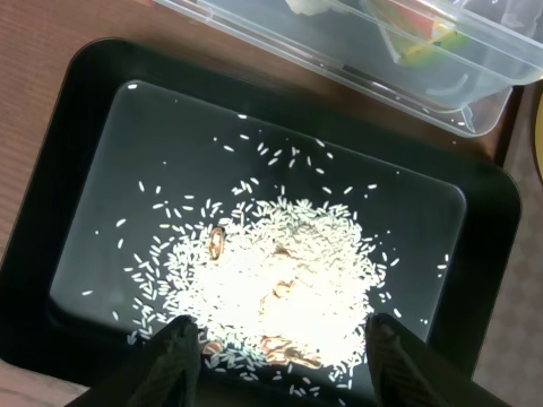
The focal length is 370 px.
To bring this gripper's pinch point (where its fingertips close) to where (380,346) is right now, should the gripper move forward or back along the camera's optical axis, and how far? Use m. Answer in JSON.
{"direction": "back", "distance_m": 0.019}

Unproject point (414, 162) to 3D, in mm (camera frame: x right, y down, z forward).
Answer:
(94, -27, 238)

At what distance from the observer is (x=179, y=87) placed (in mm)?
235

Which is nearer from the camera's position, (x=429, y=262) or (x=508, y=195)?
(x=508, y=195)

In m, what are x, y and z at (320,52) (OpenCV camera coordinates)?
(0.032, -0.099, 0.241)

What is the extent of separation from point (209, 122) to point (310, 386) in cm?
18.6

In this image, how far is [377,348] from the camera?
0.254 feet

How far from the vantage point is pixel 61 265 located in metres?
0.236

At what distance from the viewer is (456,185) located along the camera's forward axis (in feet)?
0.808

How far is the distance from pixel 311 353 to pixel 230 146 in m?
0.146

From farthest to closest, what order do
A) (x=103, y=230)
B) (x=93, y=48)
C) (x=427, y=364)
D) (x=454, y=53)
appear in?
(x=103, y=230) > (x=93, y=48) > (x=454, y=53) > (x=427, y=364)

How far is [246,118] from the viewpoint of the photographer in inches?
9.53

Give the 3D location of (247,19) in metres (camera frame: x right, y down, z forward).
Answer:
(-0.016, -0.121, 0.241)

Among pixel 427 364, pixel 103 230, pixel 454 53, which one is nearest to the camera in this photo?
pixel 427 364

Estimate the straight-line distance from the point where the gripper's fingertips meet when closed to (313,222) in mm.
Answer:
151

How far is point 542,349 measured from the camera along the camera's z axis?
9.82 inches

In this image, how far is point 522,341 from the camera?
24.9cm

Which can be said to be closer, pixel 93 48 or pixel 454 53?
pixel 454 53

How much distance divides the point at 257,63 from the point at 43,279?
194 mm

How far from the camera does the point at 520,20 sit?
0.243 meters

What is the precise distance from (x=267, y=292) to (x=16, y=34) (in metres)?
0.234

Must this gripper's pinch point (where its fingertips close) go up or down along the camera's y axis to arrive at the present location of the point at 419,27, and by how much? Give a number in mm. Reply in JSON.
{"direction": "up", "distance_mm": 116}

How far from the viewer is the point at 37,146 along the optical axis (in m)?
0.239

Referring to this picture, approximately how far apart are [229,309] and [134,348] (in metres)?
0.066

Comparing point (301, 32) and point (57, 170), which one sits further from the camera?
point (301, 32)

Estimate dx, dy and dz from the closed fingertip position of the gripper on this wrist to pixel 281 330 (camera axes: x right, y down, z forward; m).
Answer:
(0.005, 0.049, 0.145)

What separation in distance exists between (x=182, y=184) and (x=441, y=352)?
0.661 ft
